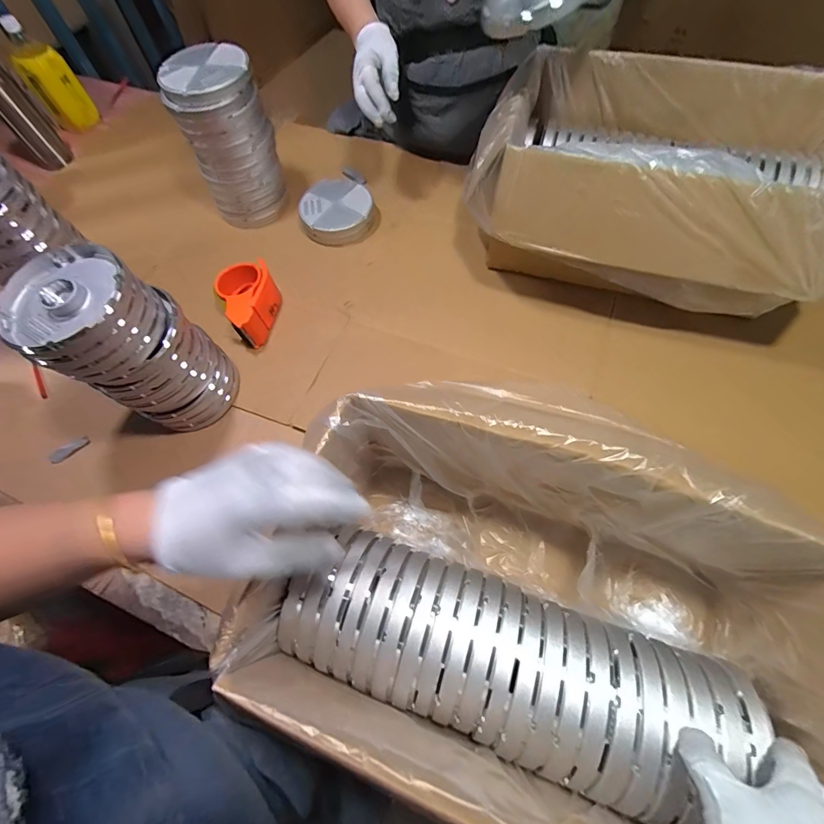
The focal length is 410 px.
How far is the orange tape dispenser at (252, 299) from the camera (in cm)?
66.3
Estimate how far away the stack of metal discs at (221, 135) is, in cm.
71.2
